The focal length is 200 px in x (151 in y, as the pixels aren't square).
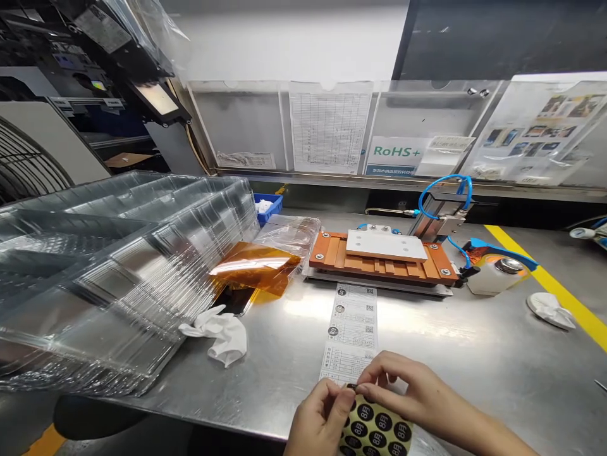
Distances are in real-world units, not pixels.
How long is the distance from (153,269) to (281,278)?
260mm

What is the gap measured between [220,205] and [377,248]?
352 mm

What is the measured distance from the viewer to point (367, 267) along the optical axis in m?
0.415

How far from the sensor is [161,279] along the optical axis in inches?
11.81

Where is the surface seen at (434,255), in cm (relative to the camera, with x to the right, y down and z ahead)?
(29.9, 8.4, 43.2)

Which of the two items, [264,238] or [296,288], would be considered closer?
[296,288]

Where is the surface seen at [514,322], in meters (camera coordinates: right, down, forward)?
(0.434, 0.258, 0.378)

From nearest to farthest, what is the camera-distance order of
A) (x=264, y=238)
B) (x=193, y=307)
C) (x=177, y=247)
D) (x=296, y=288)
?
(x=177, y=247), (x=193, y=307), (x=296, y=288), (x=264, y=238)

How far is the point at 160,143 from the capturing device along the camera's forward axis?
736 mm

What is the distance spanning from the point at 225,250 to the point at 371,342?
0.378 meters

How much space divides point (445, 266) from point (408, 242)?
0.097 meters

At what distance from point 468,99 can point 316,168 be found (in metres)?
0.427

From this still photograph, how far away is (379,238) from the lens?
0.457m

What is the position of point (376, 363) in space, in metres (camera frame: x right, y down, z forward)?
(0.096, 0.234, 0.253)

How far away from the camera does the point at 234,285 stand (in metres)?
0.450

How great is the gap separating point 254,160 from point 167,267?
21.06 inches

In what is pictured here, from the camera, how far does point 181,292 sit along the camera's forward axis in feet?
1.123

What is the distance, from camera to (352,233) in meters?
0.477

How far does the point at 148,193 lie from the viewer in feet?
1.624

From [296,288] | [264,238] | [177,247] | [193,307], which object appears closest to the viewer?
[177,247]

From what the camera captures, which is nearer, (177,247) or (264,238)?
(177,247)

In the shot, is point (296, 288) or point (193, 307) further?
point (296, 288)

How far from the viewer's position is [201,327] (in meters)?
0.365
